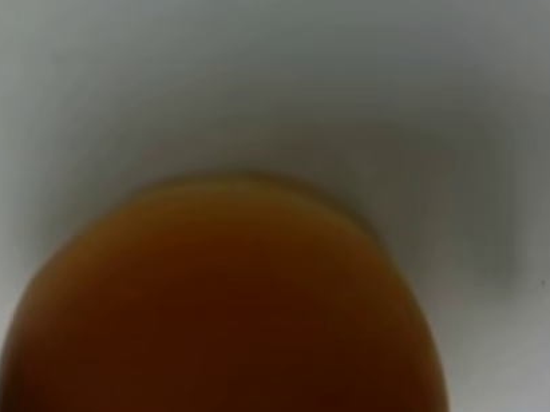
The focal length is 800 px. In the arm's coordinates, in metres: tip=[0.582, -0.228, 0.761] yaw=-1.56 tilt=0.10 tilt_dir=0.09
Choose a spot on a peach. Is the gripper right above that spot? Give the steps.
Peach: pixel (221, 324)
Going straight down, the gripper lands at: (256, 341)
Error right in the image ≈ -0.006 m
Error up in the image ≈ 0.008 m
Image right, in the arm's axes = (cos(yaw), sin(yaw)) = (cos(-1.56), sin(-1.56)) = (0.011, -1.000)
Image up, in the arm's axes = (-sin(yaw), cos(yaw)) = (1.000, 0.011)
Move = error right × image right + error up × image up = -0.006 × (0.011, -1.000) + 0.008 × (1.000, 0.011) = (0.008, 0.006) m
Target = tip + move = (0.582, -0.228) + (0.008, 0.006) = (0.590, -0.222) m
Length of the move = √(0.008² + 0.006²) = 0.010 m
Lined up (within 0.02 m)? 0.010 < 0.02, so yes
